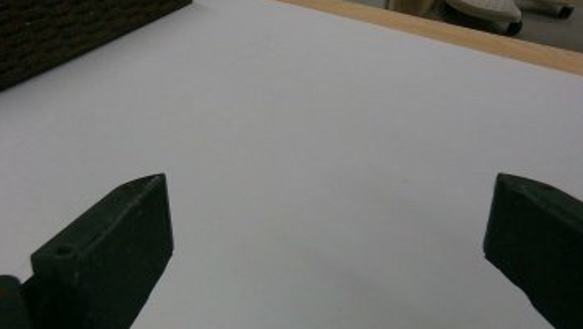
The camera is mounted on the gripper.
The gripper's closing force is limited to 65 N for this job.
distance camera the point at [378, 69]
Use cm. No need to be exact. 37 cm
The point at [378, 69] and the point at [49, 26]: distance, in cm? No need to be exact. 36 cm
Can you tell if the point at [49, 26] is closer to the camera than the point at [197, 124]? no
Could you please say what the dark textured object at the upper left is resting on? The white tabletop.
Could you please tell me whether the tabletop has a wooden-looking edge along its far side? Yes, it does.
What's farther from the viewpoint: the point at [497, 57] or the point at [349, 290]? the point at [497, 57]
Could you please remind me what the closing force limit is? 65 N.
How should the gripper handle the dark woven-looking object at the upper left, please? Approach it slowly and grip it gently so the textured surface isn't damaged.
